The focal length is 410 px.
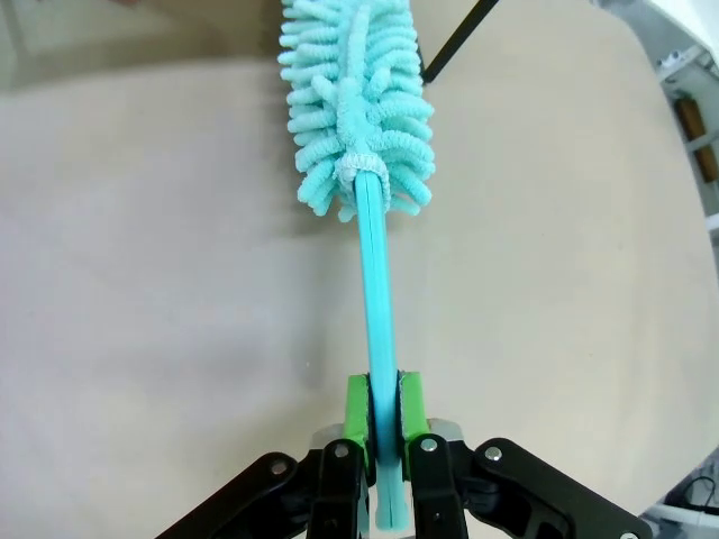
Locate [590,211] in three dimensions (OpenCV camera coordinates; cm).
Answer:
(19.3, -5.7, 31.3)

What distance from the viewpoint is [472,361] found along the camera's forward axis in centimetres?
25.3

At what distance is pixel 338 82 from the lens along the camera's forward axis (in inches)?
5.94

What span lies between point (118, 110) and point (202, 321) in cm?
14.3

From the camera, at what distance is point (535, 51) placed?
32.8cm

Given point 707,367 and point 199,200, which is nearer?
point 199,200

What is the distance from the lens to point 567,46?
1.147ft

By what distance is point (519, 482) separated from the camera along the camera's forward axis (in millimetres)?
85

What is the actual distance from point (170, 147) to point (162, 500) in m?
0.20

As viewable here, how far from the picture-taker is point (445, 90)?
11.11 inches

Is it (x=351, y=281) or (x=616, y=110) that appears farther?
(x=616, y=110)

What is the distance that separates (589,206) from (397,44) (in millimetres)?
242

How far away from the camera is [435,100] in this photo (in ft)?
0.91

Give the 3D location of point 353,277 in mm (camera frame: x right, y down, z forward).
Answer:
(-8, 0, 237)

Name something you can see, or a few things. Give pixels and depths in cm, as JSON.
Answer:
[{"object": "teal duster", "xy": [356, 101], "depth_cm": 14.8}]

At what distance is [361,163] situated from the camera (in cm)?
14.6

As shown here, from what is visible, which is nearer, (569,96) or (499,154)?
(499,154)

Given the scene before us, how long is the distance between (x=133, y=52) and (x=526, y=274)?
0.32 meters
